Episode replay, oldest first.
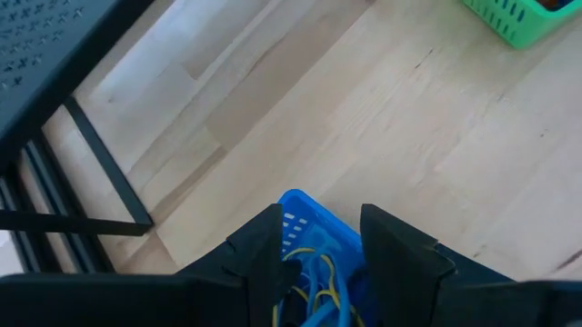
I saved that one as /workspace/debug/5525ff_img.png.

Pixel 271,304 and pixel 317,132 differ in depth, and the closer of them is pixel 271,304.
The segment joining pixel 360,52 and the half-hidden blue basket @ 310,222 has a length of 0.158 m.
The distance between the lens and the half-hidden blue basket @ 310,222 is 0.234 m.
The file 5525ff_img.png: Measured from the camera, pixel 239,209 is 0.265 m away.
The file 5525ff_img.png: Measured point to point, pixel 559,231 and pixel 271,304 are 0.209 m apart.
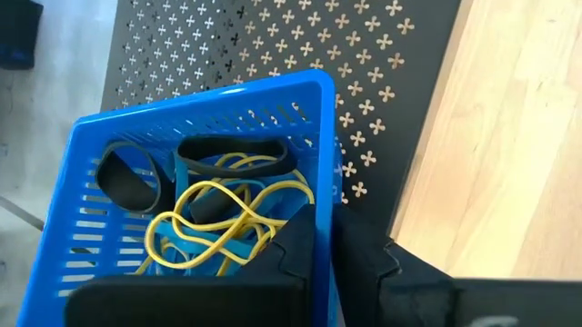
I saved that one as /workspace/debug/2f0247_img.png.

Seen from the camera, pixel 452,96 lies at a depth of 0.263 m.
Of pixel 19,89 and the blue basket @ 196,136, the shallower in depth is the blue basket @ 196,136.
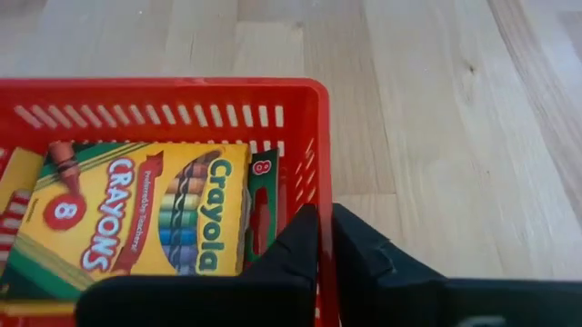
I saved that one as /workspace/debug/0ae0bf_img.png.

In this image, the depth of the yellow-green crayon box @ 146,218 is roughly 0.125 m.
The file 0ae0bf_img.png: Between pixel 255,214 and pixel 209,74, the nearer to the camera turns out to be pixel 255,214.
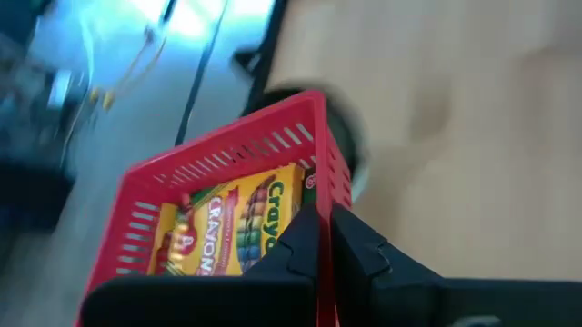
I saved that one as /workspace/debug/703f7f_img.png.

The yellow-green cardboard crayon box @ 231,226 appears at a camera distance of 0.166 m.
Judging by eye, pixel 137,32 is 2.641 m from the camera.
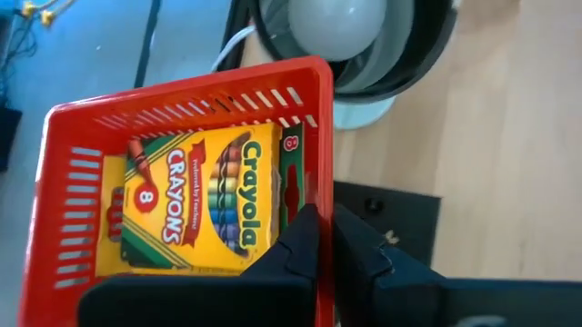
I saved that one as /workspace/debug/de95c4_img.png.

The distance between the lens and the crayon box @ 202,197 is 0.157 m.
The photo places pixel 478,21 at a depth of 0.276 m.
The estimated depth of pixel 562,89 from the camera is 0.245 m.
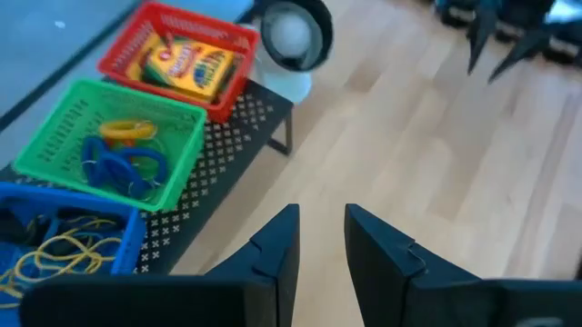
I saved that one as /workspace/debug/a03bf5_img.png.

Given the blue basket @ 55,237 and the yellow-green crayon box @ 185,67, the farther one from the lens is the yellow-green crayon box.
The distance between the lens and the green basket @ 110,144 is 0.328 m.
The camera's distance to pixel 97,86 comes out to 0.315 m.
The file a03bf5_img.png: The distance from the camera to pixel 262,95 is 0.368 m.
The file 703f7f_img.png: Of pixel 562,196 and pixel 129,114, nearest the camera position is pixel 562,196.
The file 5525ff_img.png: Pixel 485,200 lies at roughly 0.207 m from the camera.
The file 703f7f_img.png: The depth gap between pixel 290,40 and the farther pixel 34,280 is 1.623 m.
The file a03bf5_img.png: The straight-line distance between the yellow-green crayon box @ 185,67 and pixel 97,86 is 0.097 m.
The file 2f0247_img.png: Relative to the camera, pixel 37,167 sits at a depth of 2.037 m.
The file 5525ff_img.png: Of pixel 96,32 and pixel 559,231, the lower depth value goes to pixel 96,32.
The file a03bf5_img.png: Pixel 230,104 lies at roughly 0.350 m from the camera.
